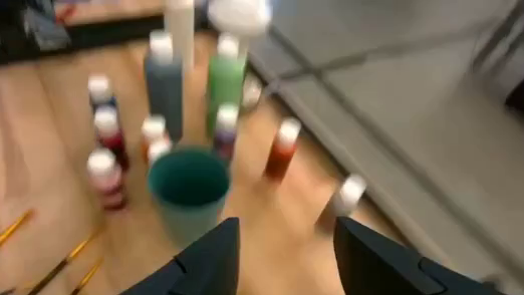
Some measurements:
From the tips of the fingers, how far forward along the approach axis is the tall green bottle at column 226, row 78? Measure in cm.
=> 35.5
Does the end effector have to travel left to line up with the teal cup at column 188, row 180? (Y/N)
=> Y
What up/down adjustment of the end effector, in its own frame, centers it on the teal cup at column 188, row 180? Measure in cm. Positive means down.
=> 7.8
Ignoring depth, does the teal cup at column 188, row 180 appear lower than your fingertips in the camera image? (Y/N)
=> N
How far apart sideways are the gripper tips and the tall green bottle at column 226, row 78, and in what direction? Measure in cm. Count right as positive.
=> -6.0
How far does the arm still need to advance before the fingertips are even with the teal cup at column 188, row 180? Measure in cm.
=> 25.2
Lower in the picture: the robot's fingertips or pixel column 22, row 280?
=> pixel column 22, row 280
